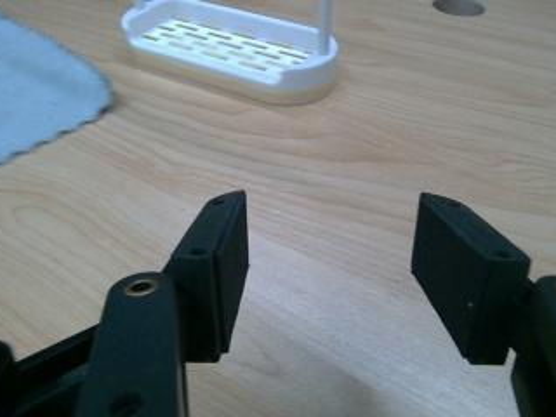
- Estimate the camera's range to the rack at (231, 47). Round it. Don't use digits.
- Twenty-seven centimetres.
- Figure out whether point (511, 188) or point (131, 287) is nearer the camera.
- Point (131, 287).
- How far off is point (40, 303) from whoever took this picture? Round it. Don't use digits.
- Sixteen centimetres.
